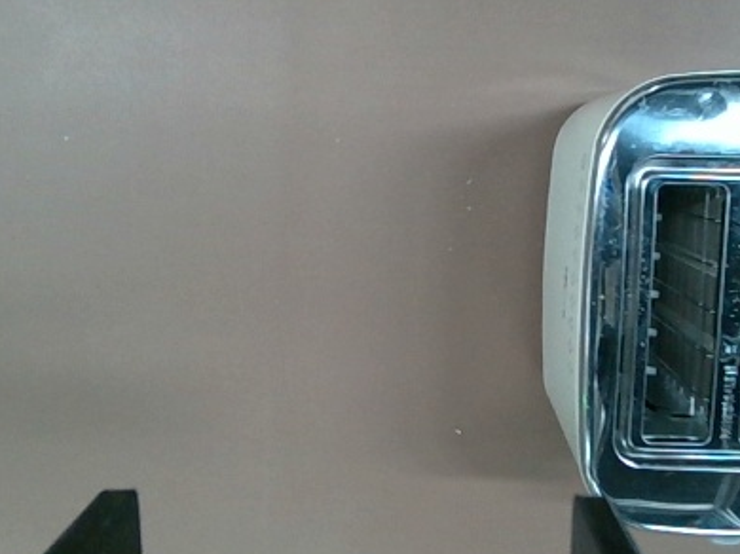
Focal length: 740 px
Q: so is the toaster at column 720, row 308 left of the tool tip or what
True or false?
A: False
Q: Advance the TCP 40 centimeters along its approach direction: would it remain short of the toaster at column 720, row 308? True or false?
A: False
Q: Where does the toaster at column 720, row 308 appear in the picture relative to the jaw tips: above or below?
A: Above
